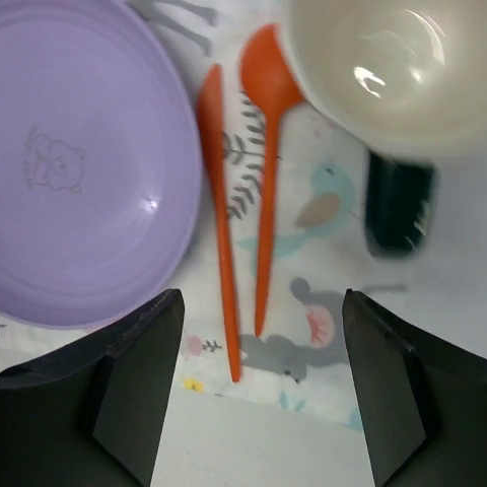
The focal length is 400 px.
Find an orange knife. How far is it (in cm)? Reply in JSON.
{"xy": [221, 233], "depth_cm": 23.1}
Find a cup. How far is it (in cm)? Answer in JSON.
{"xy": [397, 61], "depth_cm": 19.7}
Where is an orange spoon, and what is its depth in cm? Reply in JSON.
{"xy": [267, 152], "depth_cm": 21.3}
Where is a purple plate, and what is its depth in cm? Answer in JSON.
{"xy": [53, 163], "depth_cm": 23.8}
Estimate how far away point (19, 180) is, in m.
0.244
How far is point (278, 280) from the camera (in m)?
0.236
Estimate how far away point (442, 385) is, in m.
0.064
